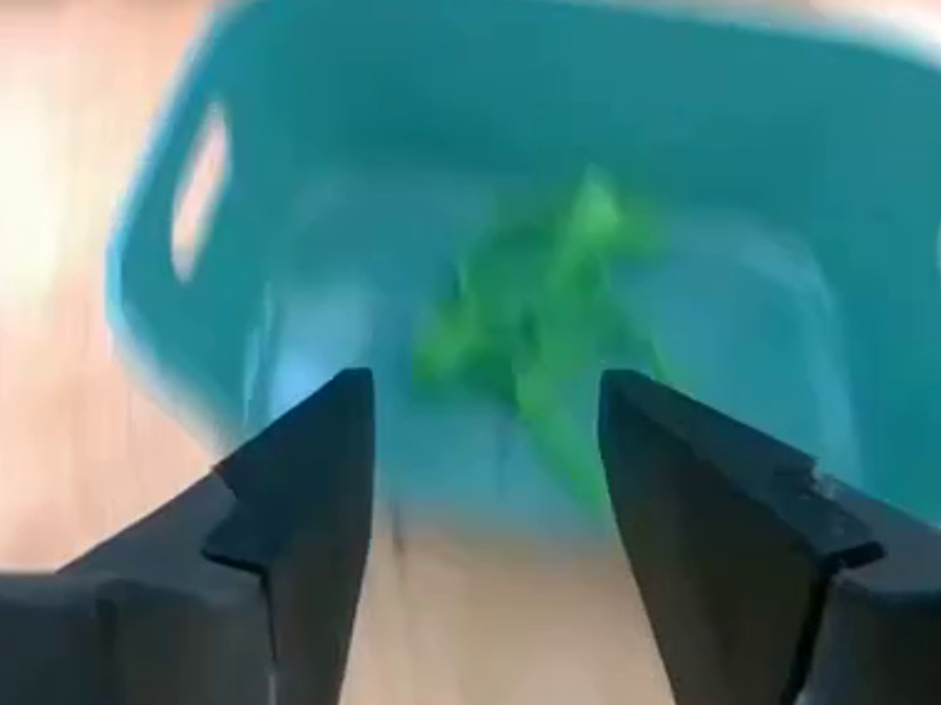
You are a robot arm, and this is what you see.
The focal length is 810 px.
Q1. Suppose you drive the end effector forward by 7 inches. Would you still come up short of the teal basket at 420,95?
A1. no

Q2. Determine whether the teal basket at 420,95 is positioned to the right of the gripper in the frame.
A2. no

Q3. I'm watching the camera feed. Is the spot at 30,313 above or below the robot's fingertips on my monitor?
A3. above

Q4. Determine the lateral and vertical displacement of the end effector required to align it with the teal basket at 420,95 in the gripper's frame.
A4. 0.4 inches left, then 1.3 inches up

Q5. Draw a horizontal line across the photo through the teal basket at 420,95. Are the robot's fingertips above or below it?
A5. below

